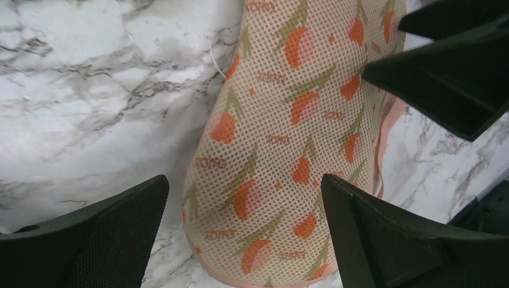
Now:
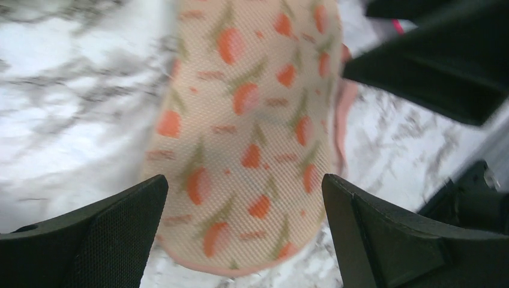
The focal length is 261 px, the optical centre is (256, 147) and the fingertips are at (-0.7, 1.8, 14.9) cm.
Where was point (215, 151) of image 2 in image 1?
[268, 163]
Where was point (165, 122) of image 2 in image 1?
[220, 126]
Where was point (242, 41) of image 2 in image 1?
[311, 43]
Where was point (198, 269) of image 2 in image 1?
[232, 284]
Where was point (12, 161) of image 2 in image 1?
[53, 158]
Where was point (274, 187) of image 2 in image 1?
[321, 206]
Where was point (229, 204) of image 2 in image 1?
[275, 221]
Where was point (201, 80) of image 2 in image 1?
[263, 83]
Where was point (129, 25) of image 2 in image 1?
[185, 11]
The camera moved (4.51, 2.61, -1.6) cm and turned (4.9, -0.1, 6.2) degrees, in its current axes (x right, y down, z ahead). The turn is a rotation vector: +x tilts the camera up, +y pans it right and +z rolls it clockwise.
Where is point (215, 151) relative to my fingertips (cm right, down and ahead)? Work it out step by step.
Same point in image 1: (268, 163)
Lens distortion: small
Without the rotation = (268, 163) rotated by (-4.9, 0.1, -6.2) degrees = (271, 184)
Parallax in x = 271 - 215 = 56 px
Pixels from centre = 271 - 256 = 15 px
Depth = (focal length * move right - pixels from centre * move ahead) / parallax = (261 * 4.51 - 15 * (-1.6)) / 56 = (1177.11 - (-24)) / 56 = 1201.11 / 56 = 21.4 cm
Right of the camera = (x - centre x) * depth / focal length = (215 - 256) * 21.4 / 261 = -3.4 cm
Down from the camera = (y - centre y) * depth / focal length = (151 - 147) * 21.4 / 261 = 0.3 cm
Offset = (right, down, depth) - fingertips = (-3.4, 0.3, 21.4) - (-0.7, 1.8, 14.9) = (-2.7, -1.5, 6.5) cm
Would closing now pinch that exact spot? no
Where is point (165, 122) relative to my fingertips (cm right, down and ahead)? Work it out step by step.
Same point in image 1: (220, 126)
Lens distortion: small
Without the rotation = (220, 126) rotated by (-4.9, 0.1, -6.2) degrees = (220, 152)
Parallax in x = 220 - 165 = 55 px
Pixels from centre = 220 - 256 = -36 px
Depth = (focal length * move right - pixels from centre * move ahead) / parallax = (261 * 4.51 - (-36) * (-1.6)) / 55 = (1177.11 - 57.6) / 55 = 1119.51 / 55 = 20.4 cm
Right of the camera = (x - centre x) * depth / focal length = (165 - 256) * 20.4 / 261 = -7.1 cm
Down from the camera = (y - centre y) * depth / focal length = (122 - 147) * 20.4 / 261 = -2.0 cm
Offset = (right, down, depth) - fingertips = (-7.1, -2.0, 20.4) - (-0.7, 1.8, 14.9) = (-6.4, -3.8, 5.5) cm
Would closing now pinch that exact spot? no
